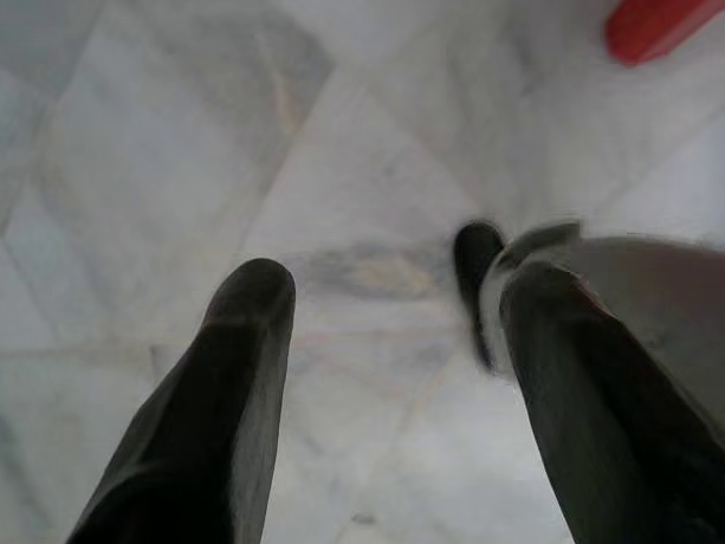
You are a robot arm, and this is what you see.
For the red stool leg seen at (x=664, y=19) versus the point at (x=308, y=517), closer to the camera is the red stool leg seen at (x=664, y=19).
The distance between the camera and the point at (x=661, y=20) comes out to 48.7 centimetres.
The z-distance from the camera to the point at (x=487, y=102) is 59.7 centimetres.
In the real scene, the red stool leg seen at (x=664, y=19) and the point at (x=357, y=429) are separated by 59.4 centimetres, point to point.
